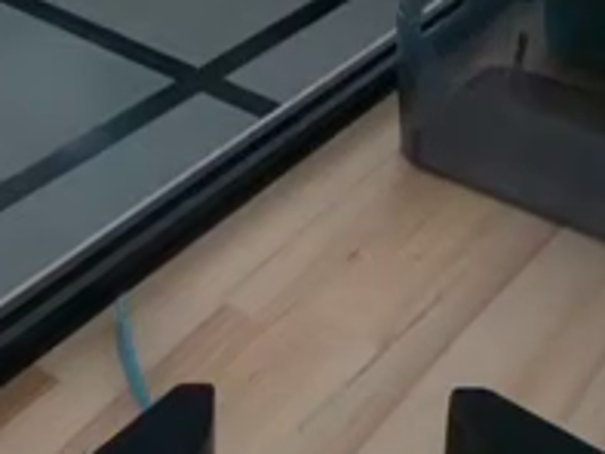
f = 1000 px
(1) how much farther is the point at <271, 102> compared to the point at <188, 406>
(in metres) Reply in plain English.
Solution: I'd say 2.01 m.
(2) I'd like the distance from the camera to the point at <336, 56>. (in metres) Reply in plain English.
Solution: Around 2.27 m.
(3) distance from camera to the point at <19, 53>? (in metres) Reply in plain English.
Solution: I'd estimate 2.24 m.
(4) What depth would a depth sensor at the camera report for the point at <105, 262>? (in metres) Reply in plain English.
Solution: 0.43 m from the camera.
